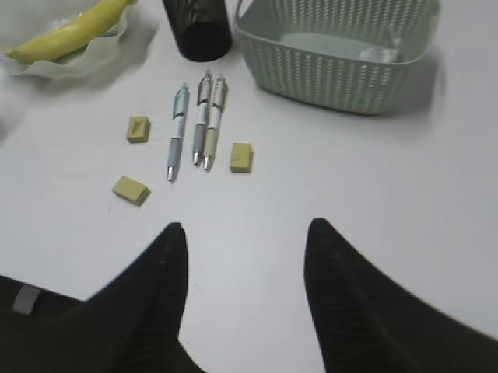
sideways offset of the pen at [180, 105] from fingertips - 72 mm to the left
sideways offset of the basket at [308, 70] from fingertips - 68 mm to the right
the basket at [308, 70] ahead of fingertips along the gripper's pointing direction - 296 mm
viewer distance to the pen at [180, 105] - 456 mm
